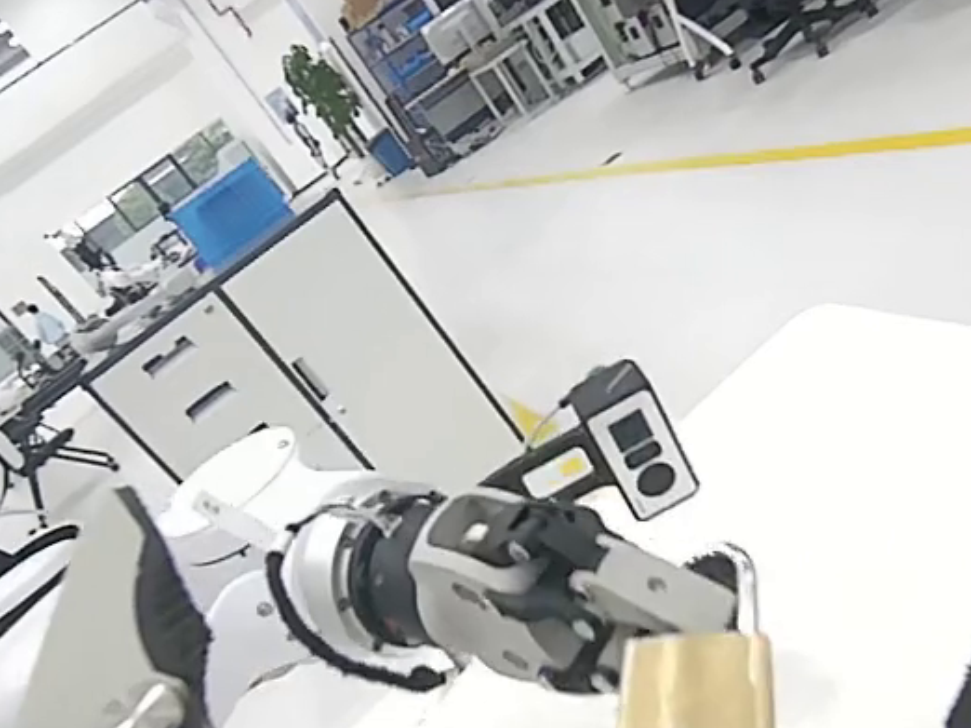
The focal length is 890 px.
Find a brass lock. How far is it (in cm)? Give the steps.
Position in the image: (696, 691)
Edges: (622, 660), (772, 652)
Apparent span = sqrt((772 - 622)^2 + (660 - 652)^2) = 150 px
Actual span: about 4.7 cm
Distance = focal length * actual span / apparent span = 890 * 4.7 / 150 = 27.9 cm
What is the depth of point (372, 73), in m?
5.699
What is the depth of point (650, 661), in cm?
27.8
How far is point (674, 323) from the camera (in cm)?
267.7
